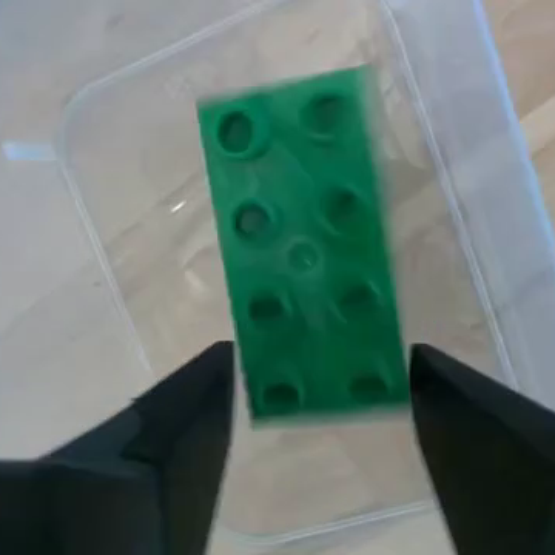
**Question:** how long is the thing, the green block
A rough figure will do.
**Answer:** 64 mm

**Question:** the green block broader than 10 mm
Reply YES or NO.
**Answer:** YES

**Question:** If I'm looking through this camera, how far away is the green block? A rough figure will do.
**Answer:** 97 mm

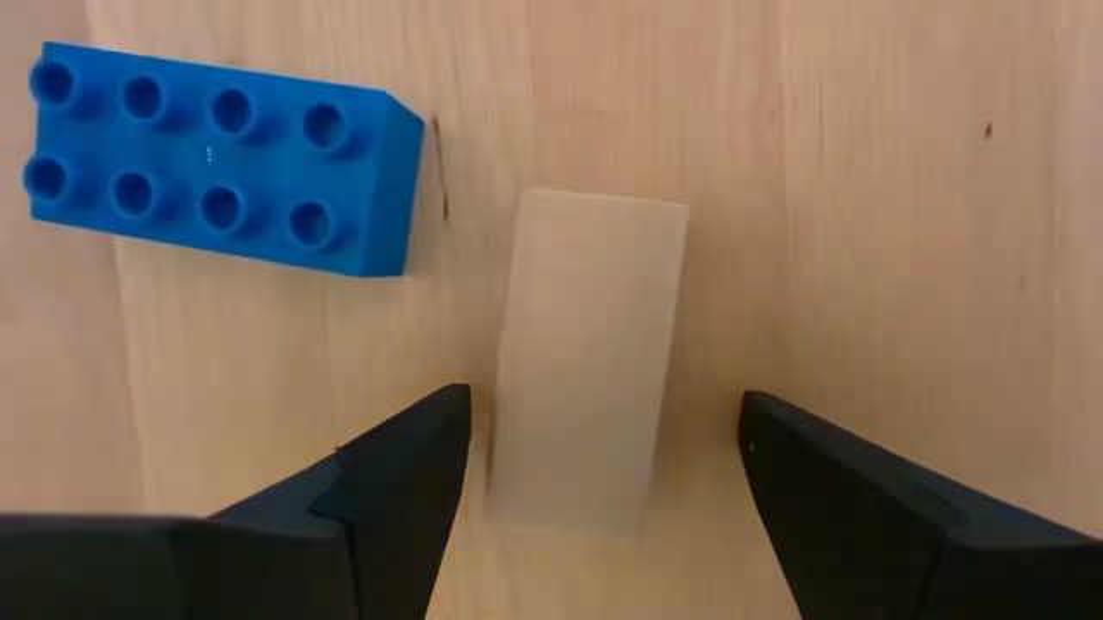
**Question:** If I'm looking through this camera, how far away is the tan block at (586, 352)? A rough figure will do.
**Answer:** 97 mm

